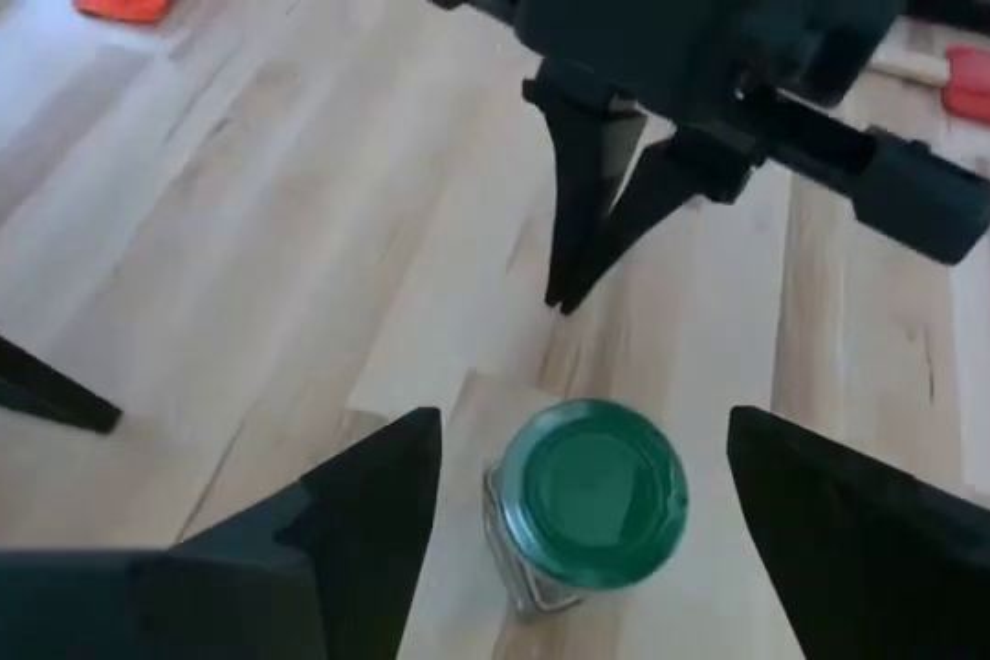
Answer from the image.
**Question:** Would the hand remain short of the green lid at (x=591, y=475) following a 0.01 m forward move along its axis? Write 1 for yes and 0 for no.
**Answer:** 1

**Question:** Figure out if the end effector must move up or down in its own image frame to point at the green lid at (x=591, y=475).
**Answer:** Go down to aim at the green lid at (x=591, y=475).

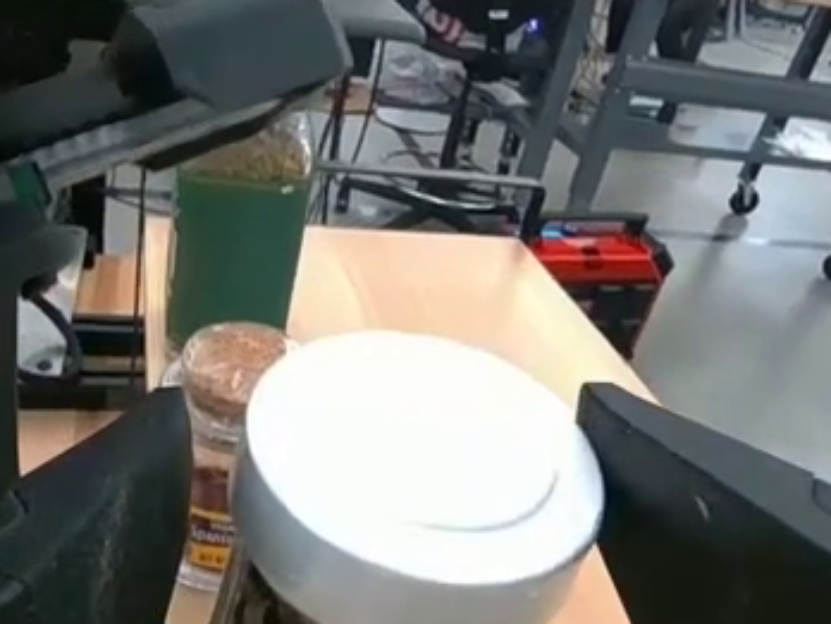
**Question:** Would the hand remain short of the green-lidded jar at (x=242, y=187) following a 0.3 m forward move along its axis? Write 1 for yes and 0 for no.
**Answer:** 0

